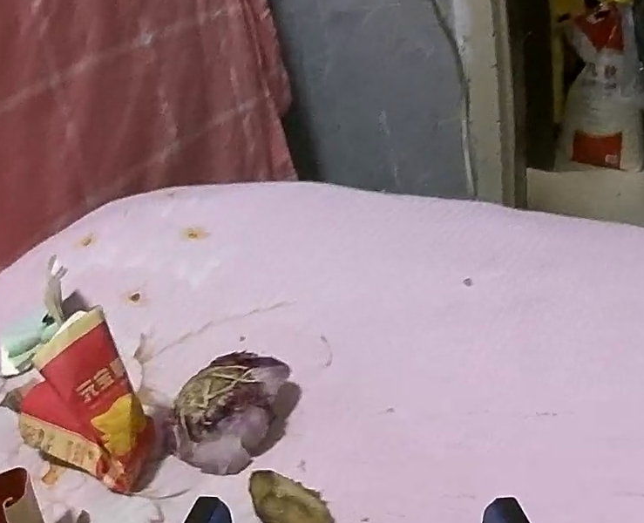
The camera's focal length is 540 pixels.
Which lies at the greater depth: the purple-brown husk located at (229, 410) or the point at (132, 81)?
The point at (132, 81) is farther.

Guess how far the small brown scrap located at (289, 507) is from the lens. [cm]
It's about 12.0 centimeters away.

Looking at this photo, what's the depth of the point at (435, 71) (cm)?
Depth: 60.4 centimeters.

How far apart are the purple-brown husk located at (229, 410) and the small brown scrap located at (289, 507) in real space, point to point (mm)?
Looks like 35 millimeters.

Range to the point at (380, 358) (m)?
I'd say 0.170 meters.

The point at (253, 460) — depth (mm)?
Roughly 145 millimeters.

